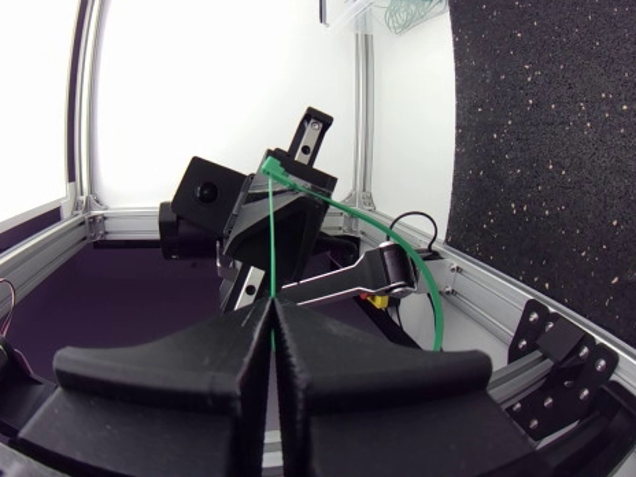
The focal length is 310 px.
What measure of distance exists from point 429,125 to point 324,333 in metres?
0.59

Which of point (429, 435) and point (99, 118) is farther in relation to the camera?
point (99, 118)

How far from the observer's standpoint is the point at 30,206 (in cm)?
44.1

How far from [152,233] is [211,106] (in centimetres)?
36.1

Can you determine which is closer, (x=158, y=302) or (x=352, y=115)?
(x=352, y=115)

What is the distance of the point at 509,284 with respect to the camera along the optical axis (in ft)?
1.20

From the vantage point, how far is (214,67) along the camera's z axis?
2.214 ft

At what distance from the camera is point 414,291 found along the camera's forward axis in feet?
1.61

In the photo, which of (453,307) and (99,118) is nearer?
(453,307)

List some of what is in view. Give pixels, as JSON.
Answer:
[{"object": "strap", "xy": [272, 230]}, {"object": "transparent bin", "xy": [399, 13]}]

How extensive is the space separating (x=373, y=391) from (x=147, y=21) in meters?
0.91

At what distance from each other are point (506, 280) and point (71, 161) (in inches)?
36.94

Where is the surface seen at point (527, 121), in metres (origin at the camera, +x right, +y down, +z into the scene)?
(0.290, -0.150, 0.331)

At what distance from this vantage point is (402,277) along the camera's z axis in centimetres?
47.3

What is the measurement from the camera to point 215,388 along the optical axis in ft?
0.12

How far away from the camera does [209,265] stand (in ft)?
9.39

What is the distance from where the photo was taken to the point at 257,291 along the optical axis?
191 millimetres

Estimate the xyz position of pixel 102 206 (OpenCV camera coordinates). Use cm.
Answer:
(-55.4, -7.9, 66.3)
